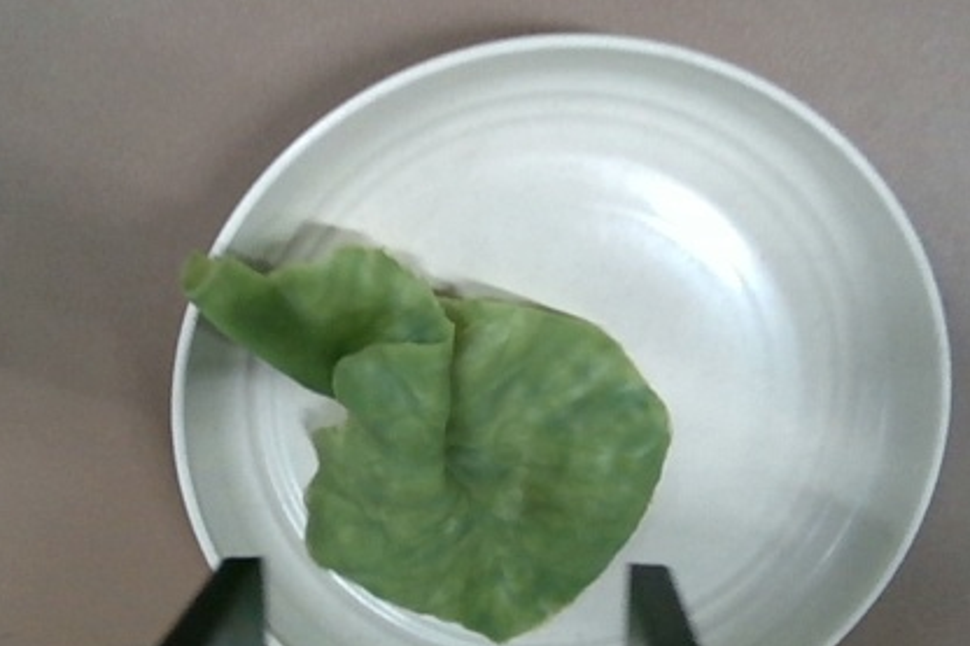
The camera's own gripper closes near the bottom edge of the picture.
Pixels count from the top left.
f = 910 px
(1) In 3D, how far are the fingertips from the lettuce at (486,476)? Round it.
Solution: approx 8 centimeters
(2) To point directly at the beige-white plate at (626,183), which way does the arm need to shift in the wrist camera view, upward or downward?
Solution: Should be up.
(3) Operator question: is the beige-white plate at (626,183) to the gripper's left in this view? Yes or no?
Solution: no
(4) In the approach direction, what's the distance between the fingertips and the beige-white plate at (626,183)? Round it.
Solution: Approximately 8 centimeters.
